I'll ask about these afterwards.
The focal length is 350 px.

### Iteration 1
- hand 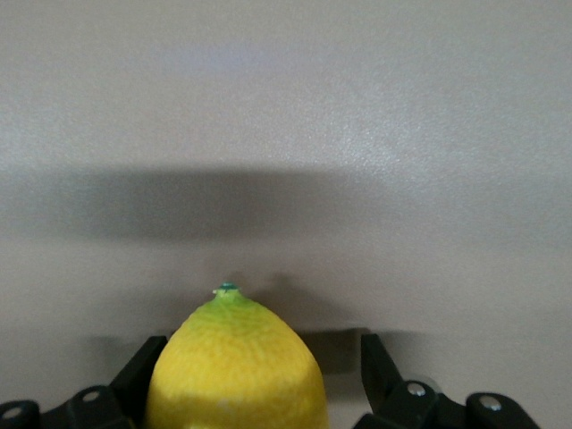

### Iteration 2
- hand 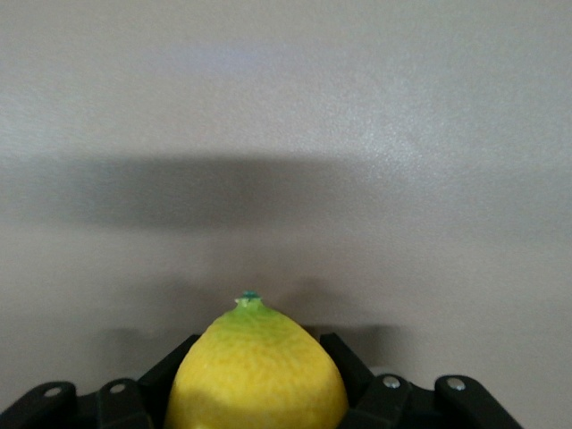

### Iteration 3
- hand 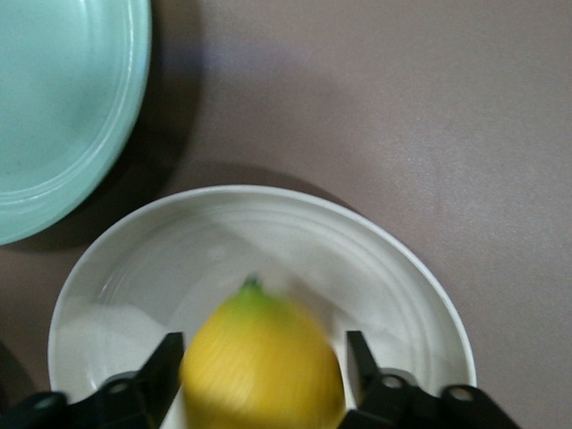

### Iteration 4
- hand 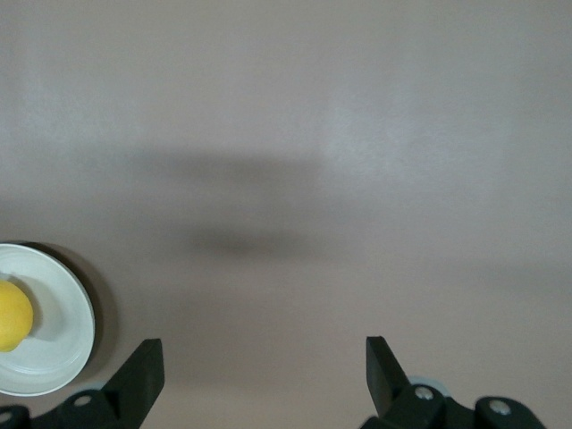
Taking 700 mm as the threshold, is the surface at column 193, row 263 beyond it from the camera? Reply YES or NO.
NO
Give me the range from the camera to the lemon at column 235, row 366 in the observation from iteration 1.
Close to 107 mm.
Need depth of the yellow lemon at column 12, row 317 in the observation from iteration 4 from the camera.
391 mm or so.
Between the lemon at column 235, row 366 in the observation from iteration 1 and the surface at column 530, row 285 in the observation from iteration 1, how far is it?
About 123 mm, straight-line.
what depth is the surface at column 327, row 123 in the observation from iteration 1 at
Somewhere near 134 mm.
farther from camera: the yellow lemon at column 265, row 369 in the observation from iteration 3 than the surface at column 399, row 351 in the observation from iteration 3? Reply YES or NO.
NO
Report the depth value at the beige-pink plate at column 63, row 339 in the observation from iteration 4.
433 mm.
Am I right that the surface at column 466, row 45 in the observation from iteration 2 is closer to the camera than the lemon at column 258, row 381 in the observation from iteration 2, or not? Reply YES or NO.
NO
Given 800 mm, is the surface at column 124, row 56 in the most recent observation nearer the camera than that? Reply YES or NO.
YES
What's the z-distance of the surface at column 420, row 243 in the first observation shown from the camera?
Somewhere near 140 mm.
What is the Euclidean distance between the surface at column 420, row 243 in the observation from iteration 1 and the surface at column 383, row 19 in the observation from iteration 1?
Around 87 mm, point to point.
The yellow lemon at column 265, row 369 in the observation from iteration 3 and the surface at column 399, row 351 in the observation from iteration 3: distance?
Best guess: 75 mm.
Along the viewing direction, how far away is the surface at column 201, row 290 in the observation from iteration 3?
Around 173 mm.
